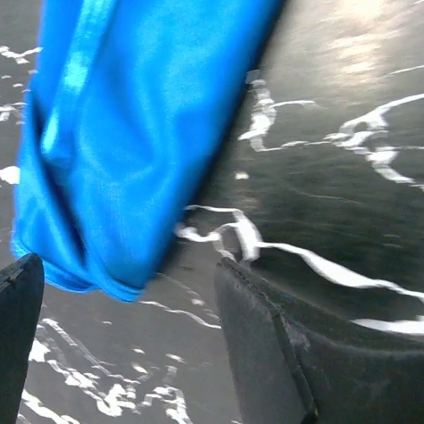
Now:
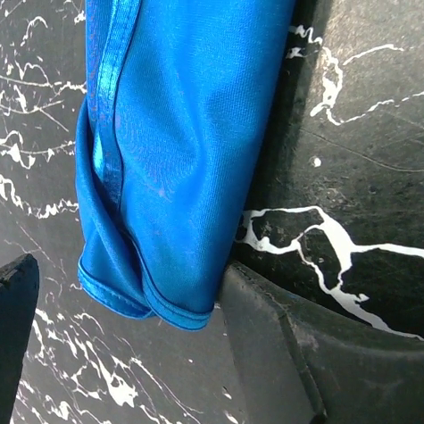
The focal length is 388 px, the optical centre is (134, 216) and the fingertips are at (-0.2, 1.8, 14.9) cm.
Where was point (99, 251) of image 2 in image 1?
[40, 227]
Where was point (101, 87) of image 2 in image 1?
[65, 83]
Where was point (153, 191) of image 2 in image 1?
[107, 182]
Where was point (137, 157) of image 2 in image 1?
[93, 150]
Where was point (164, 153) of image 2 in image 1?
[123, 152]
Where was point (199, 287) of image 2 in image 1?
[144, 269]
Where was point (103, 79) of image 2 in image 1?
[69, 77]
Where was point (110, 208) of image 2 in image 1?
[57, 189]
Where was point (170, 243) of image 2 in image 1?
[120, 230]
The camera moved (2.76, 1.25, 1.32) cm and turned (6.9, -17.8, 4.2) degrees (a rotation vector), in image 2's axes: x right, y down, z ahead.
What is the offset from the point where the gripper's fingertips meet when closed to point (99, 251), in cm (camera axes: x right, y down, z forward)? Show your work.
Same point in image 1: (40, 227)
Lens distortion: small
Without the rotation = (40, 227) rotated by (-6.9, 17.8, -4.2) degrees = (165, 276)
Parallax in x = 165 − 99 = 66 px
Pixels from centre = 165 − 134 = 31 px
Depth = (focal length × move right − pixels from centre × move ahead) ÷ parallax = (388 × 2.76 − 31 × 1.32) ÷ 66 = (1070.88 − 40.92) ÷ 66 = 1029.96 ÷ 66 = 15.6 cm
Right of the camera = (x − centre x) × depth ÷ focal length = (99 − 134) × 15.6 ÷ 388 = -1.4 cm
Down from the camera = (y − centre y) × depth ÷ focal length = (251 − 216) × 15.6 ÷ 388 = 1.4 cm
Offset = (right, down, depth) − fingertips = (-1.4, 1.4, 15.6) − (-0.2, 1.8, 14.9) = (-1.2, -0.4, 0.7) cm
Between the fingers? maybe
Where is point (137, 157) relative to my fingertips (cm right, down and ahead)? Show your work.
Same point in image 1: (93, 150)
Lens distortion: small
Without the rotation = (93, 150) rotated by (-6.9, 17.8, -4.2) degrees = (212, 196)
Parallax in x = 212 − 137 = 75 px
Pixels from centre = 212 − 134 = 78 px
Depth = (focal length × move right − pixels from centre × move ahead) ÷ parallax = (388 × 2.76 − 78 × 1.32) ÷ 75 = (1070.88 − 102.96) ÷ 75 = 967.92 ÷ 75 = 12.9 cm
Right of the camera = (x − centre x) × depth ÷ focal length = (137 − 134) × 12.9 ÷ 388 = 0.1 cm
Down from the camera = (y − centre y) × depth ÷ focal length = (157 − 216) × 12.9 ÷ 388 = -2.0 cm
Offset = (right, down, depth) − fingertips = (0.1, -2.0, 12.9) − (-0.2, 1.8, 14.9) = (0.3, -3.8, -2.0) cm
Between the fingers? no
